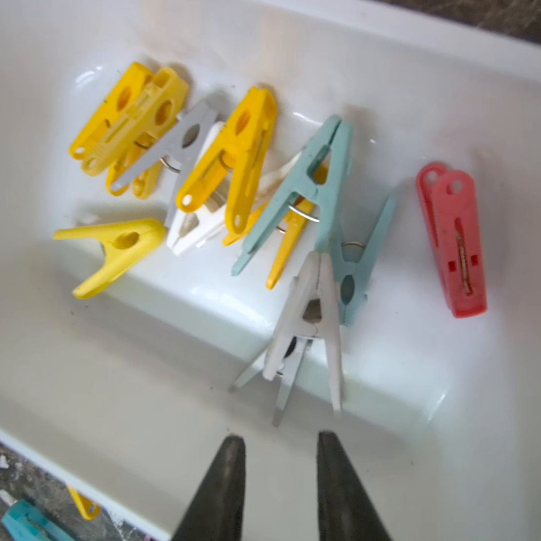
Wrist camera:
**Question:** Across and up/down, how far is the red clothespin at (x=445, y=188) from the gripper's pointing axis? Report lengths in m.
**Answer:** 0.053 m to the right, 0.061 m up

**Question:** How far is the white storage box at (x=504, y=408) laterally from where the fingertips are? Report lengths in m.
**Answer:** 0.078 m to the right

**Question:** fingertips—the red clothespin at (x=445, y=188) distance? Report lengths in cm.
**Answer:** 9.2 cm

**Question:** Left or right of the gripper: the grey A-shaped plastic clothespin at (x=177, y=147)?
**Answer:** left

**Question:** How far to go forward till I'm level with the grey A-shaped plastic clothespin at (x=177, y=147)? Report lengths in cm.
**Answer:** 8.5 cm

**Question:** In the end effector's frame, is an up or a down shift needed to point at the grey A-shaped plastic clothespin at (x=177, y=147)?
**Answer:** up

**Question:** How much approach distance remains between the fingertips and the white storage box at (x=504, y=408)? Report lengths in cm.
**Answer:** 2.0 cm

